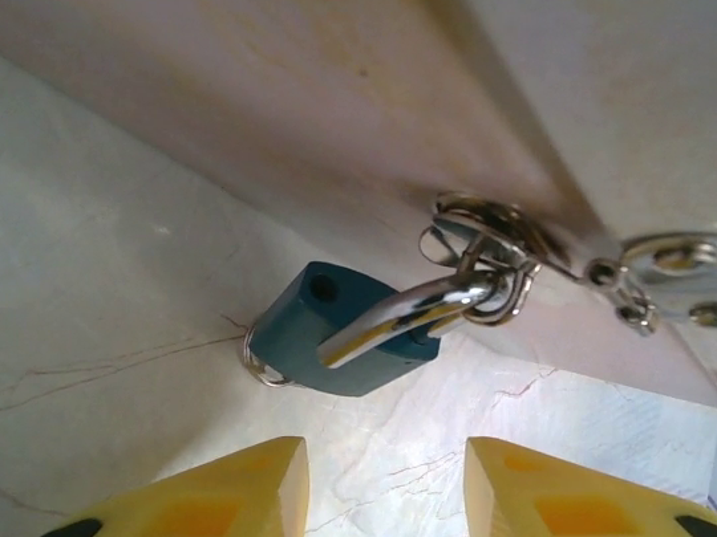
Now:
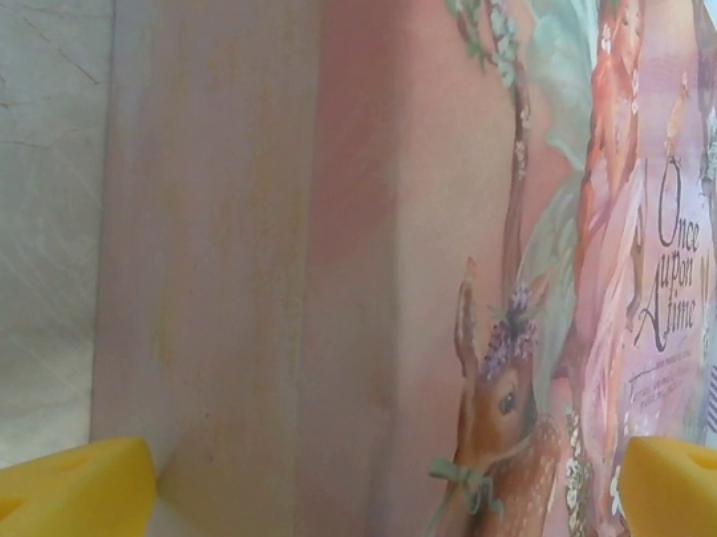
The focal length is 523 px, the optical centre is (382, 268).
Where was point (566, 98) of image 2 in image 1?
out of view
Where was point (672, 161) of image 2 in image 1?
out of view
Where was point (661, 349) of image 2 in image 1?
out of view
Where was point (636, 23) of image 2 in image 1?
out of view
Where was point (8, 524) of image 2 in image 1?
on the gripper
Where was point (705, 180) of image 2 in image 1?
out of view
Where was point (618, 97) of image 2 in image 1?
out of view
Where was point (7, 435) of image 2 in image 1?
out of view
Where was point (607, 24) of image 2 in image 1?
out of view
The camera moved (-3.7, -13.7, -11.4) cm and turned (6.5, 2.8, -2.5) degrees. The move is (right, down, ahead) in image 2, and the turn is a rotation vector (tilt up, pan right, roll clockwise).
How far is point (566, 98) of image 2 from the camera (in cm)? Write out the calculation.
In image 1: out of view, so can't triangulate
Estimated depth ≈ 8.7 cm
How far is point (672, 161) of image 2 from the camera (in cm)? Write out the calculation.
In image 1: out of view, so can't triangulate
Estimated depth ≈ 15.0 cm
